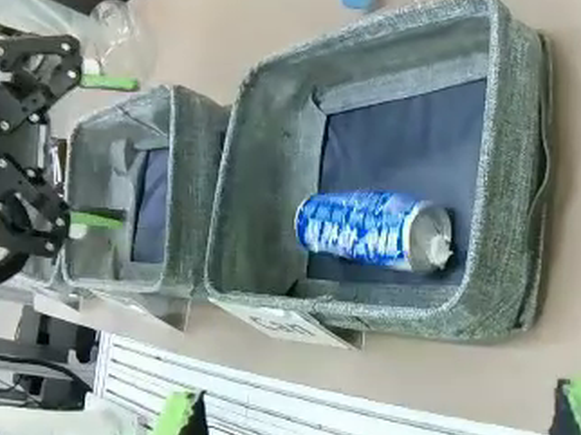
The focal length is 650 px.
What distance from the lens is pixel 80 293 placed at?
0.96 meters

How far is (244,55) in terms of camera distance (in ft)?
2.58

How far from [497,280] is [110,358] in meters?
0.99

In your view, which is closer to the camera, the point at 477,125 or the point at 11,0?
the point at 477,125

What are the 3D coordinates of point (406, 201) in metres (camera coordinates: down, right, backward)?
(-0.012, 0.086, -0.476)

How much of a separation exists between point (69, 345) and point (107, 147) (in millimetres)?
1987

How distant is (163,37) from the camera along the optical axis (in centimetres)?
99.5

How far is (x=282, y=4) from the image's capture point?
0.75 meters

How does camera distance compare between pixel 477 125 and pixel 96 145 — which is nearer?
pixel 477 125

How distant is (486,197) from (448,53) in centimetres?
17.5

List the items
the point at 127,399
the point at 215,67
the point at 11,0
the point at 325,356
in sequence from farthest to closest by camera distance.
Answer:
1. the point at 11,0
2. the point at 127,399
3. the point at 215,67
4. the point at 325,356

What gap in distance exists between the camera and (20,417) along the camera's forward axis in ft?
3.38

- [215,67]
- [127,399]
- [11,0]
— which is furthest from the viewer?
[11,0]

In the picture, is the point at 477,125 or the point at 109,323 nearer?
the point at 477,125

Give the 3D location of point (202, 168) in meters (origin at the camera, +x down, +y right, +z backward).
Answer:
(-0.050, -0.091, -0.666)

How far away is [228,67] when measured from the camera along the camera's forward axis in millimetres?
808

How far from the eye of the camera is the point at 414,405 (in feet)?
1.57

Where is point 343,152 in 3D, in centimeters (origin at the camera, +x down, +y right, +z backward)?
(-5.9, 4.8, -58.6)

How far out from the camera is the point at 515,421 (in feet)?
1.34

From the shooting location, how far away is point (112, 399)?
1169 mm

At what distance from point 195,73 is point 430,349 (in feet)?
1.80

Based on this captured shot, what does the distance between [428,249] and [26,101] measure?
0.30 m

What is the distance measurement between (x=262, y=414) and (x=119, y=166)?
1.307 ft
